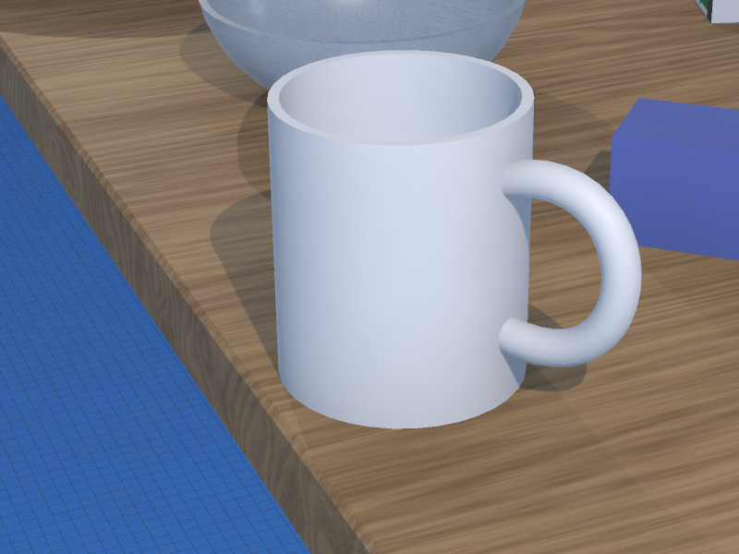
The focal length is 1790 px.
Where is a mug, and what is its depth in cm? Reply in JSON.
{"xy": [422, 238], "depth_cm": 44.2}
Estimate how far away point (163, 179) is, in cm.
61.5
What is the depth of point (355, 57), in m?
0.487
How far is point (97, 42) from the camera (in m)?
0.744
